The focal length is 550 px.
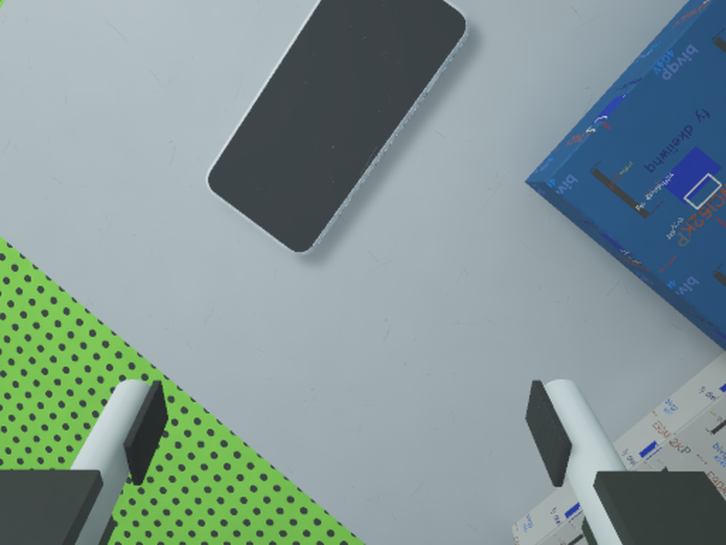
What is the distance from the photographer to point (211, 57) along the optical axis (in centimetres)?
31.0

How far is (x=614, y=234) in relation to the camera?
25.4cm

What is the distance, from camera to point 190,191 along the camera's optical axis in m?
0.324

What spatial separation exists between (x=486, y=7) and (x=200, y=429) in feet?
0.980

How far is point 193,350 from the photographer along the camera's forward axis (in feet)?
1.117

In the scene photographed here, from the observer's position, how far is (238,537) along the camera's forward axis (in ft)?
1.178

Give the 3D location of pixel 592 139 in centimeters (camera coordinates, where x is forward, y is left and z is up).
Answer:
(24.8, -10.1, 5.9)

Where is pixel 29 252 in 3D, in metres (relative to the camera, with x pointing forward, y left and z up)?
(0.341, 0.214, 0.013)

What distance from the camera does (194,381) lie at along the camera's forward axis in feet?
1.128

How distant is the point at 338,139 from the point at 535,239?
12.2 cm

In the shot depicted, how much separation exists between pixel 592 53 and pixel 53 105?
309mm

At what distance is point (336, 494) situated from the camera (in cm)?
34.7

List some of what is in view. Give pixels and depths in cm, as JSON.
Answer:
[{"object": "phone", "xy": [337, 99], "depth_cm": 29.9}, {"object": "box", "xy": [698, 159], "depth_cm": 24.6}, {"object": "book", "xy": [677, 435], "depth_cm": 29.1}]

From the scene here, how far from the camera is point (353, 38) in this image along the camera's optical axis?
29.3 centimetres

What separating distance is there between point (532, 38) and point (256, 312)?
21.6 cm
